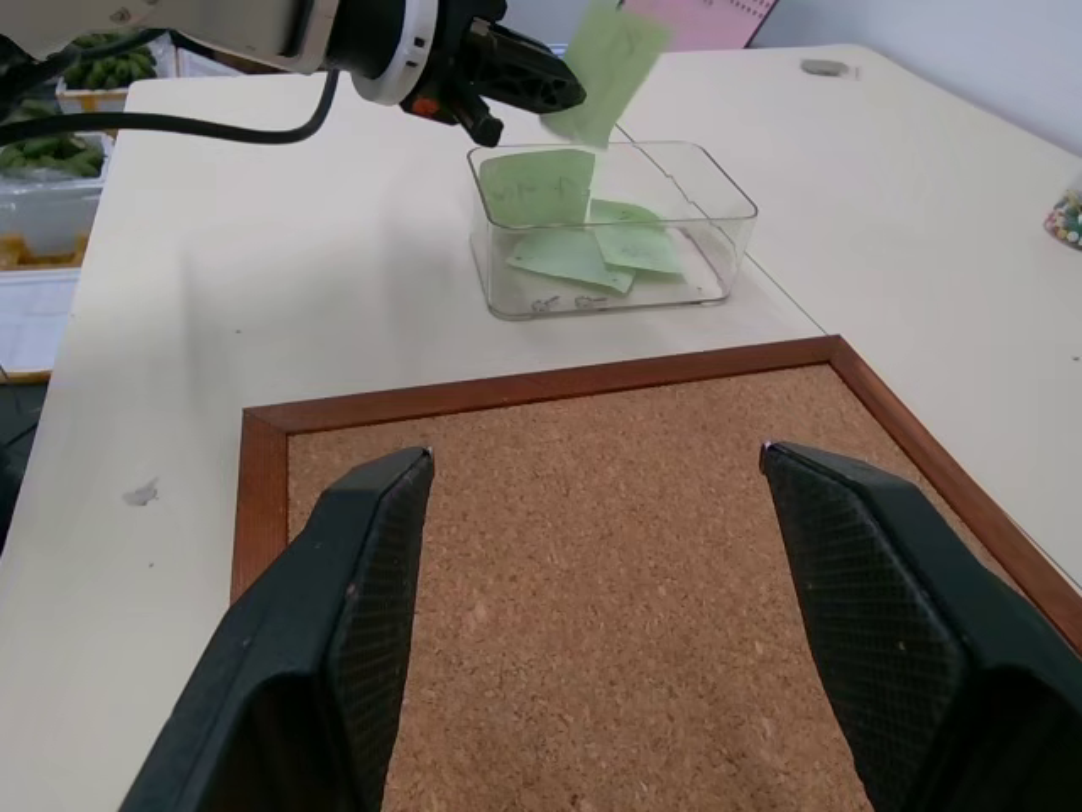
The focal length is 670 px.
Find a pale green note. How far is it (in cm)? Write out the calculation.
Location: (538, 186)
Edges: (483, 190), (589, 185)
Span in pixels = sqrt((589 - 483)^2 + (190 - 185)^2) = 106 px
True span: about 6.3 cm
Depth = focal length * true span / span in pixels = 670 * 6.3 / 106 = 39.8 cm
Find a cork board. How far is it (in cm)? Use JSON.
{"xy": [614, 658], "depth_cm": 21.1}
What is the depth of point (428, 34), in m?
0.277
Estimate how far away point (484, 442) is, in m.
0.276
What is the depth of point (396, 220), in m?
0.424
